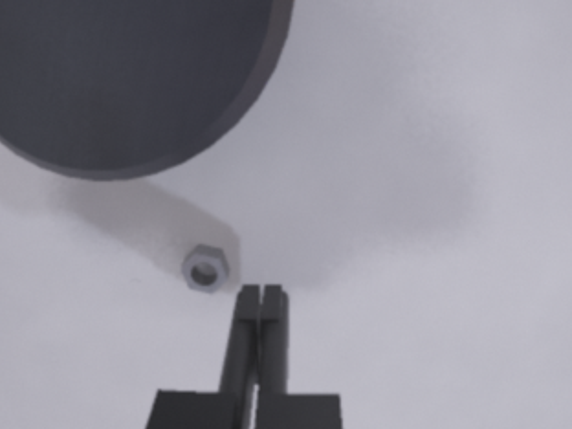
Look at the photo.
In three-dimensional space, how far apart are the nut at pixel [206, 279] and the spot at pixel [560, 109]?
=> 12 cm.
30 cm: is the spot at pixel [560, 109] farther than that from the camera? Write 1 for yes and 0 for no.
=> 0
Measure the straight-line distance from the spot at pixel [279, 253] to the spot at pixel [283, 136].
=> 4 cm.
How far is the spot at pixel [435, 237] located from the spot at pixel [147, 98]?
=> 10 cm.
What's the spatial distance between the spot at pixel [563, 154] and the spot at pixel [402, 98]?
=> 5 cm.
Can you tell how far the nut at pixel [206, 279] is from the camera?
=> 16 cm.
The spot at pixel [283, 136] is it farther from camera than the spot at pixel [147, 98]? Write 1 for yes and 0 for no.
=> 1
